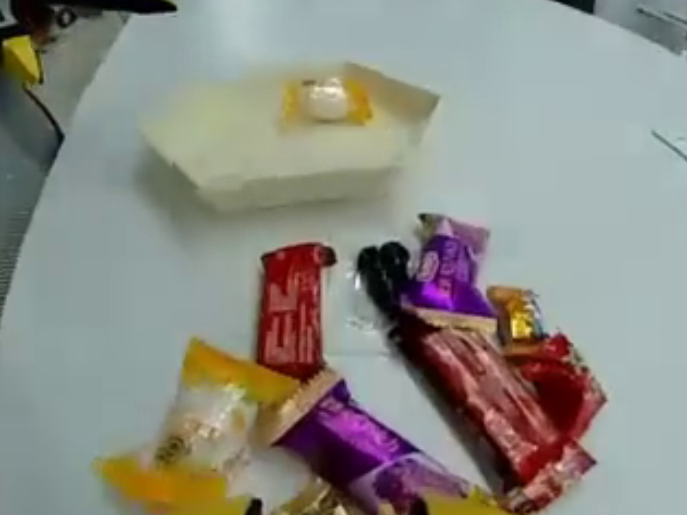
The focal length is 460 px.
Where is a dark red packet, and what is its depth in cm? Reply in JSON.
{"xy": [504, 400], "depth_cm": 16.6}
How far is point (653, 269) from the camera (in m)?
0.235
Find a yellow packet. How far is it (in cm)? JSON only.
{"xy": [195, 437], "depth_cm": 14.9}
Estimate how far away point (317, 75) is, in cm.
37.8
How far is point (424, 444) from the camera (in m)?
0.167
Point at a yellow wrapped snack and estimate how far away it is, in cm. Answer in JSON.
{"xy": [328, 99], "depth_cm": 33.3}
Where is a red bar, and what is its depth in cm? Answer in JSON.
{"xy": [288, 306], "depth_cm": 19.9}
